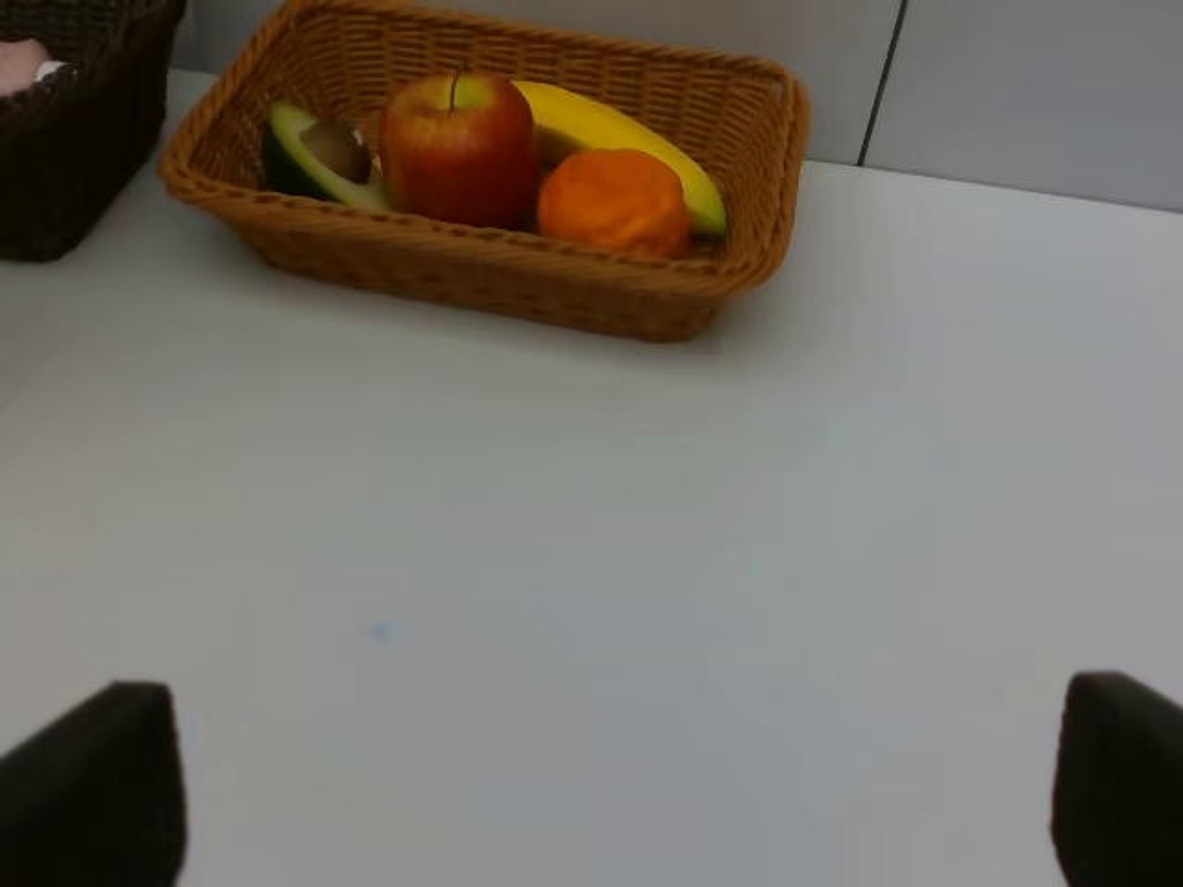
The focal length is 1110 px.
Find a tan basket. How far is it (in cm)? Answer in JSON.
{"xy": [483, 298], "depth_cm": 55.1}
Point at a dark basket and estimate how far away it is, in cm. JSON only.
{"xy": [74, 148], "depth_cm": 53.8}
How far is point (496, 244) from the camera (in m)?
0.498
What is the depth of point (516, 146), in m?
0.541
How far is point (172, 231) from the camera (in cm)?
59.9
